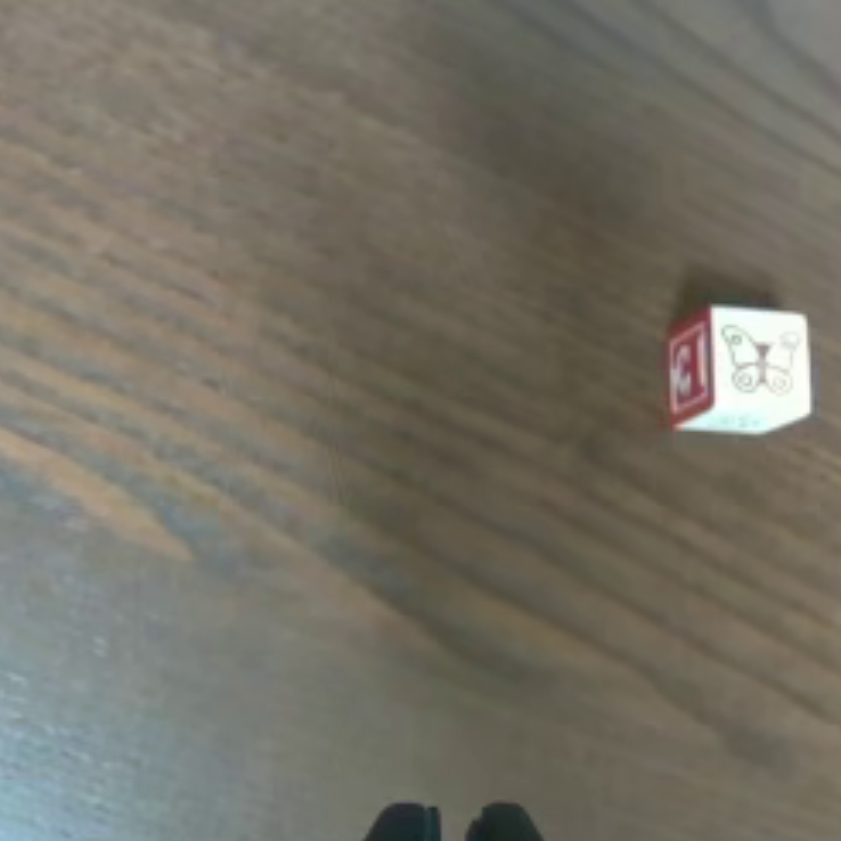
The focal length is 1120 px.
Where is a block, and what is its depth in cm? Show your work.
Location: (736, 346)
Edge pixels: (668, 370), (808, 370)
Size in pixels = 808 − 668 = 140 px
Real size ≈ 4.0 cm
Depth = focal length × real size ÷ size in pixels = 1120 × 4.0 ÷ 140 = 32.0 cm
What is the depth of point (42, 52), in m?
0.306
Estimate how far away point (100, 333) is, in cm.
29.7
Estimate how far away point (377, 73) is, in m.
0.331
